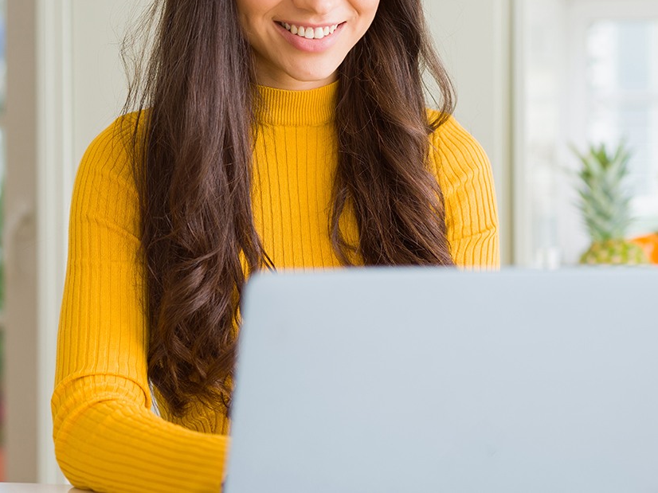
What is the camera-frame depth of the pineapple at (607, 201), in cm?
198.6
